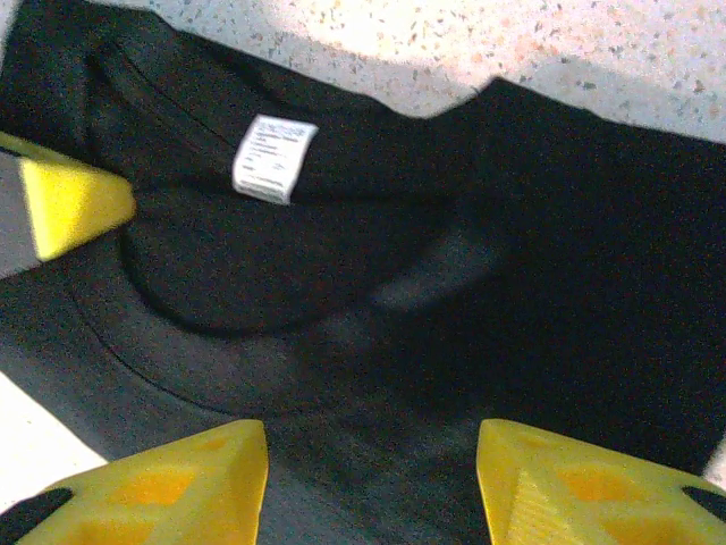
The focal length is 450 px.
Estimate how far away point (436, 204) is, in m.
0.14
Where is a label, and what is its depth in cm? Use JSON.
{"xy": [273, 156], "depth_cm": 15.3}
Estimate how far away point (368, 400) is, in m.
0.16
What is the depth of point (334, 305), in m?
0.16
